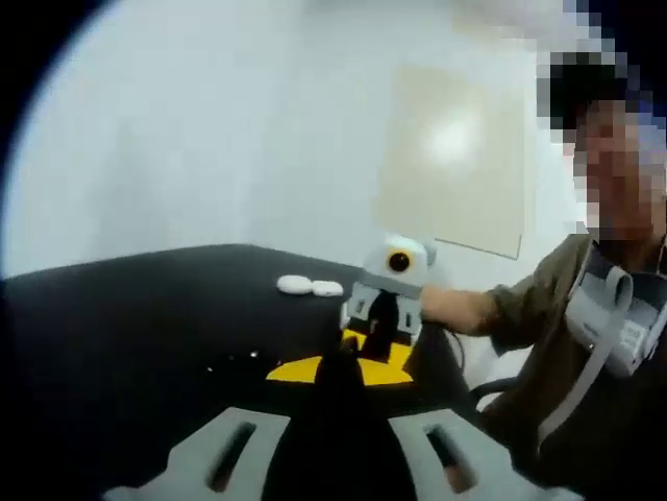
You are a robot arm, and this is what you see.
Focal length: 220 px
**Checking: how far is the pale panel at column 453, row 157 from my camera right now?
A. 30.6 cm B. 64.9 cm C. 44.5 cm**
B.

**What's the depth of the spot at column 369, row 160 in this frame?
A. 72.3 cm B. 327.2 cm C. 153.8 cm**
A.

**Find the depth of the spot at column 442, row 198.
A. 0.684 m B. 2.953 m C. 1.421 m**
A.

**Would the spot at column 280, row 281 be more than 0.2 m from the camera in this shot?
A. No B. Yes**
B.

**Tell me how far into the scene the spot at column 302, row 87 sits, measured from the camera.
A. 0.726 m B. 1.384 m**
A.

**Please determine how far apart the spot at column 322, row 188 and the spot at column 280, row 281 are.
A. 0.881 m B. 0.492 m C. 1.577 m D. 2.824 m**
B.

